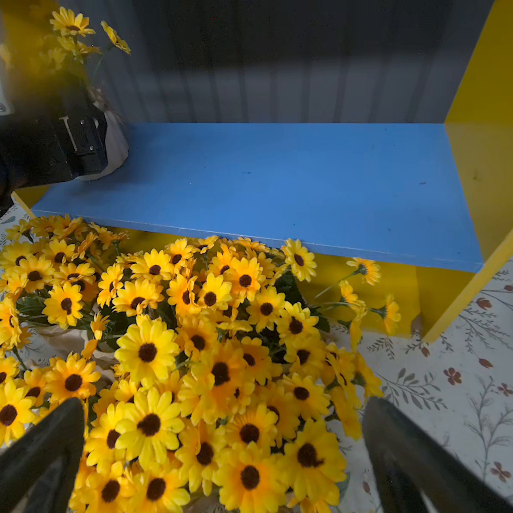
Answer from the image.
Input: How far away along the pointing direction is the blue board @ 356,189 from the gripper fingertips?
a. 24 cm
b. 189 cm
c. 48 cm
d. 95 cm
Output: a
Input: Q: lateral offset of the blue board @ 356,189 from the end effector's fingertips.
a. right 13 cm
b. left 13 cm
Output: a
